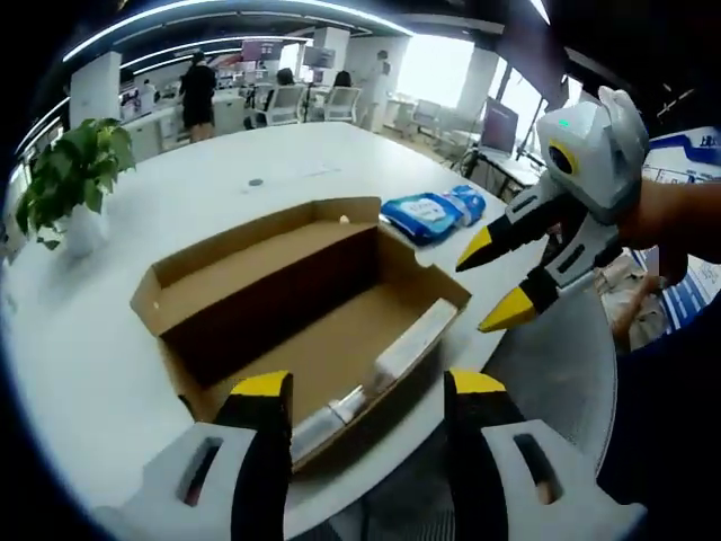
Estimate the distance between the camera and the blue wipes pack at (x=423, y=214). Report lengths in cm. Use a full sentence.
The picture puts the blue wipes pack at (x=423, y=214) at a depth of 45.9 centimeters.
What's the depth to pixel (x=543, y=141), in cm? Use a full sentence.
In camera coordinates, pixel (x=543, y=141) has a depth of 10.8 centimeters.
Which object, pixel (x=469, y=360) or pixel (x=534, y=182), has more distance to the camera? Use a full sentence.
Between pixel (x=469, y=360) and pixel (x=534, y=182), the greater distance from the camera belongs to pixel (x=534, y=182).
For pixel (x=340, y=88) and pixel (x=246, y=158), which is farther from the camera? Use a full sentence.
Seen from the camera, of pixel (x=340, y=88) and pixel (x=246, y=158) the further one is pixel (x=340, y=88).
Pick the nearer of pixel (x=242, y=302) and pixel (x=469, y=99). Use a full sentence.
Of the two, pixel (x=242, y=302) and pixel (x=469, y=99), the one nearest the camera is pixel (x=242, y=302).
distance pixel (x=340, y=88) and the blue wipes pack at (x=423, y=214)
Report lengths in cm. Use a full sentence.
The segment joining pixel (x=340, y=88) and the blue wipes pack at (x=423, y=214) has a length of 295.3 centimeters.
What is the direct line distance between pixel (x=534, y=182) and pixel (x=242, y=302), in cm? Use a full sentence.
From pixel (x=534, y=182) to pixel (x=242, y=302) it is 105.8 centimeters.
